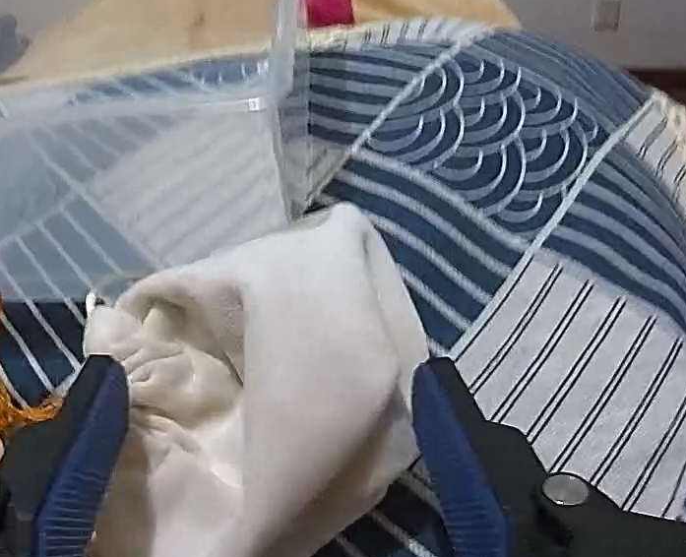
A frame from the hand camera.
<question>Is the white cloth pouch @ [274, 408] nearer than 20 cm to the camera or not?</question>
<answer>Yes</answer>
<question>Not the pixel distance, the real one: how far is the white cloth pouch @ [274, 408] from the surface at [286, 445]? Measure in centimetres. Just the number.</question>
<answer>0.7</answer>
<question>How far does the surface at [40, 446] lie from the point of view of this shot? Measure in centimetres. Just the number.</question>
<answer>8.0</answer>
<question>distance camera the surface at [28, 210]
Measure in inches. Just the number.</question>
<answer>5.9</answer>
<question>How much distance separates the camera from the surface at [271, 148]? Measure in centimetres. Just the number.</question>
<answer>13.6</answer>
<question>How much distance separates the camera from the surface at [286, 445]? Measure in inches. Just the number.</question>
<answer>4.3</answer>
